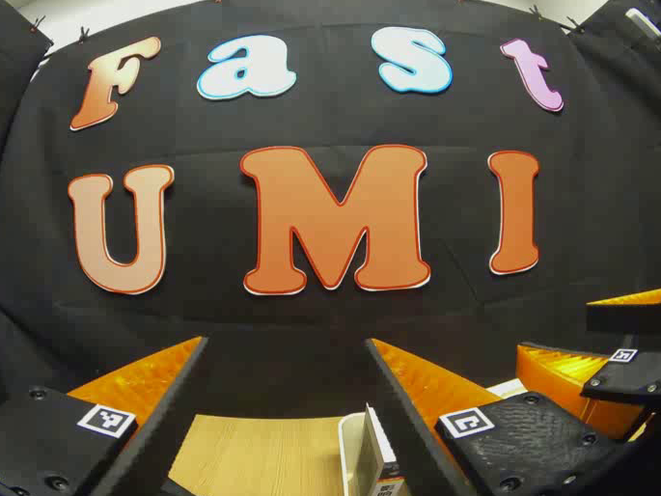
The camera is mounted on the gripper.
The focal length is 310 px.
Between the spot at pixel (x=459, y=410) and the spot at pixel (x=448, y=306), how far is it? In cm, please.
Around 59.1 centimeters, point to point.
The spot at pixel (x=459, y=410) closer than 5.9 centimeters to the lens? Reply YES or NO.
NO
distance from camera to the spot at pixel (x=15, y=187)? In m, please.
It's about 0.479 meters away.
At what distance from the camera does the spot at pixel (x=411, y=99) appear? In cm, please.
56.8 centimeters or so.
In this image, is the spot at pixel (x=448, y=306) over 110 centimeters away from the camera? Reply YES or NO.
NO
